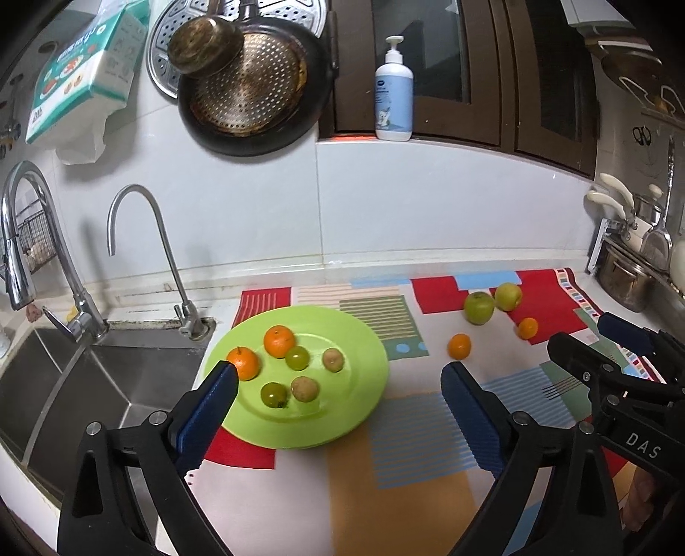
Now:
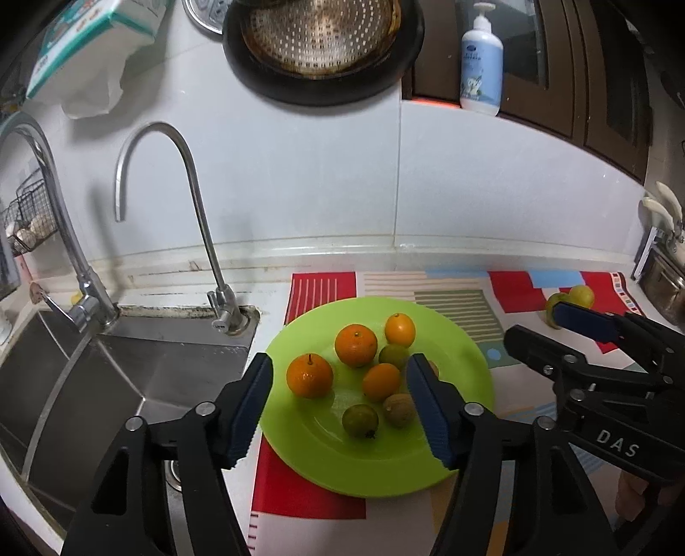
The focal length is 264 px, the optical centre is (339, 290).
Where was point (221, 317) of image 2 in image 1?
[185, 325]
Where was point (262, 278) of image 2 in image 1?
[220, 295]
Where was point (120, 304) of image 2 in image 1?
[109, 320]
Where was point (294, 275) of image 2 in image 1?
[243, 292]
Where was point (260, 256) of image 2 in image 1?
[218, 278]
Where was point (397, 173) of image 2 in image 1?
[318, 203]
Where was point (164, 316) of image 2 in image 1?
[145, 328]
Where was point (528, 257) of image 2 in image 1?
[456, 263]
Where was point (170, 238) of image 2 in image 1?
[148, 265]
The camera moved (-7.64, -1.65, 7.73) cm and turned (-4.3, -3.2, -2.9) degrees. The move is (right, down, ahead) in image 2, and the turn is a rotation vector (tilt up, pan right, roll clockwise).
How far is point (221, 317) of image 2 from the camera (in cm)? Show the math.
Match in image 1: (185, 325)
Lens distortion: too large to triangulate
Estimated depth ≈ 28.5 cm
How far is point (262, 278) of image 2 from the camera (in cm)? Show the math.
Match in image 1: (220, 295)
Lens distortion: too large to triangulate
Estimated depth ≈ 37.7 cm
